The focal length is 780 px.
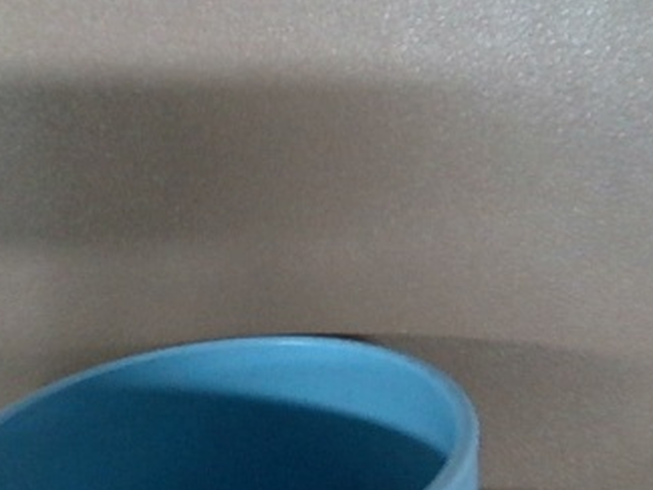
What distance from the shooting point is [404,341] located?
5.98 inches

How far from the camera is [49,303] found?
152 millimetres

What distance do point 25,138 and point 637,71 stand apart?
0.112 meters

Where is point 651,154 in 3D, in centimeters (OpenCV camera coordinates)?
(5.9, -1.6, 14.4)

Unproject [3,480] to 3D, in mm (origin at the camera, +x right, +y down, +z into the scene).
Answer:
(-53, 39, 124)

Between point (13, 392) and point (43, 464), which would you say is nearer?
point (43, 464)

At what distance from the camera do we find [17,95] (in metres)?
0.144

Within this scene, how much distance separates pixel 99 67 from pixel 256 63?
29mm

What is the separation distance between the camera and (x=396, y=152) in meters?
0.145

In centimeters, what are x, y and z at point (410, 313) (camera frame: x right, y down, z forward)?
(1.6, 1.3, 15.1)

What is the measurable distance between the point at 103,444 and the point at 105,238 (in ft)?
0.128

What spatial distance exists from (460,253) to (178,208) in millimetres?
54

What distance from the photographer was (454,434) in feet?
0.376

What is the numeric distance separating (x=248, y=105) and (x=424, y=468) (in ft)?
0.235

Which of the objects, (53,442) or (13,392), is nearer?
(53,442)

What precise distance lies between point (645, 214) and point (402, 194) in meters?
0.045

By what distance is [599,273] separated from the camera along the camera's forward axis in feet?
0.486

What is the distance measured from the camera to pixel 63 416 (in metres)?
0.136

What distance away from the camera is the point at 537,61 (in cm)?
14.1

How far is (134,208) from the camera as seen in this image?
0.148 metres
